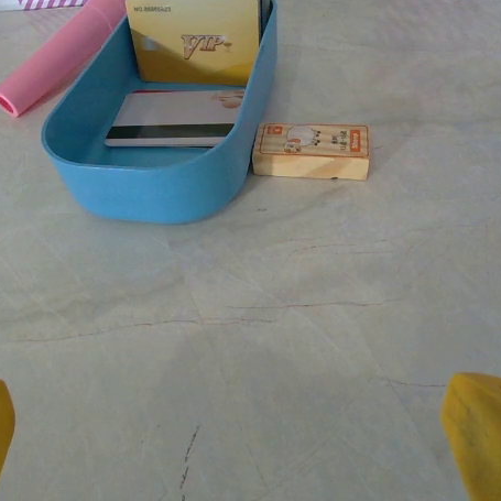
Which has the larger depth value, the small wooden box seen at (296, 151) or the blue tray seen at (144, 184)? Answer in a sentence. The small wooden box is more distant.
camera to the white credit card seen at (154, 118) distance pls
Use inches. Answer in a sentence. The depth is 10.8 in.
Give an estimate of the overall length of the small wooden box seen at (296, 151). Use inches. Tell me briefly. Estimated 2.3 in.
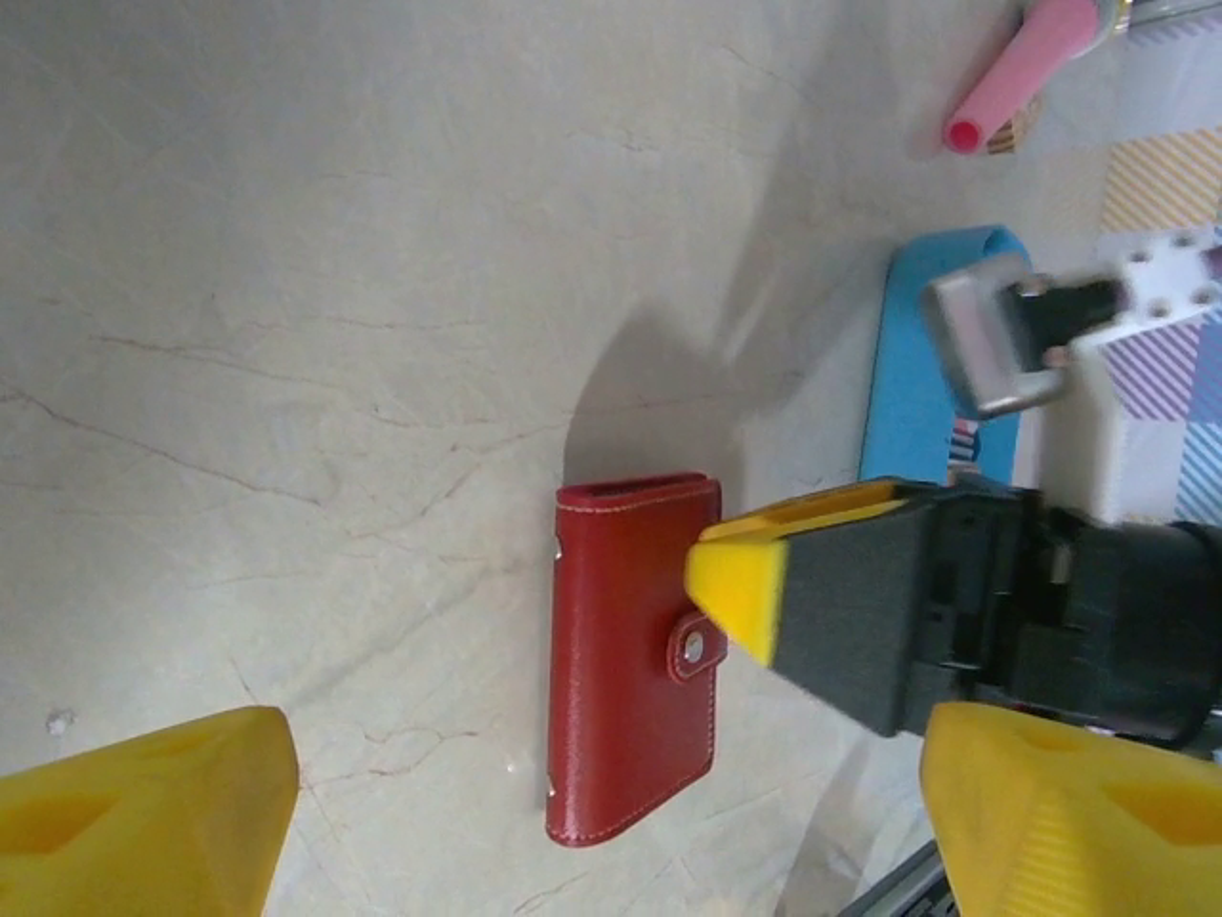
camera to the red wallet seen at (638, 654) distance pls
Use inches. Answer in a sentence. The depth is 8.9 in.
Give an estimate of the overall length of the red wallet seen at (638, 654). Use inches. Tell me briefly. Estimated 4.2 in.
